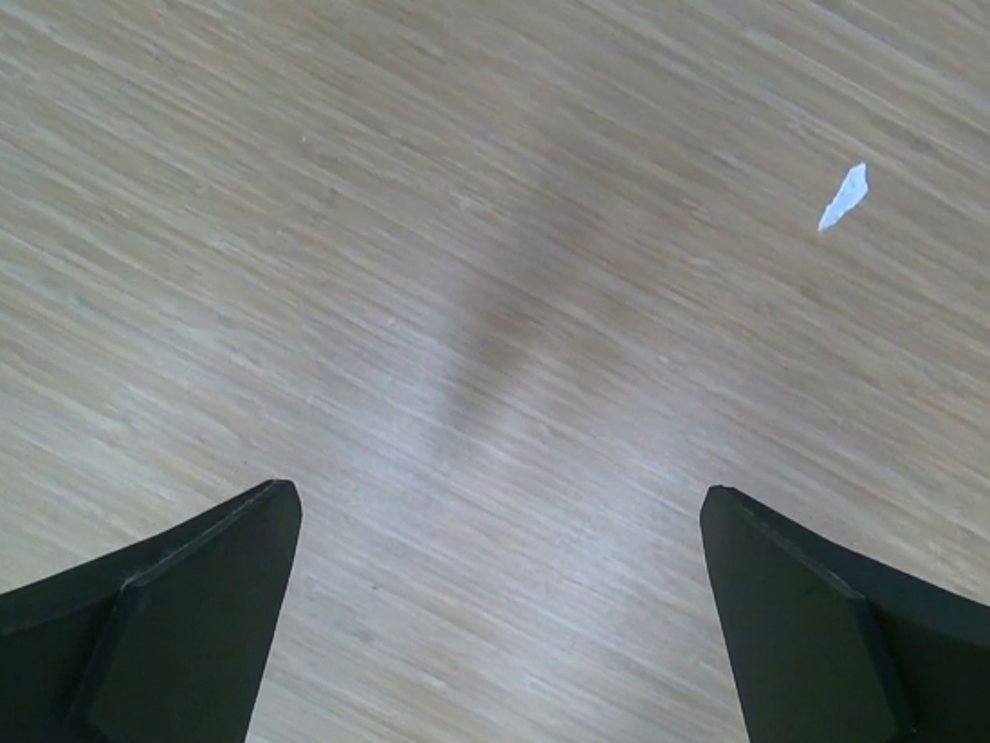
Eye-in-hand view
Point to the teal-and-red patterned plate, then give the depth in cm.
not in this picture

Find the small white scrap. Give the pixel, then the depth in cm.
844,195, 27.7 centimeters

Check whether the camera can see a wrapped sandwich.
nope

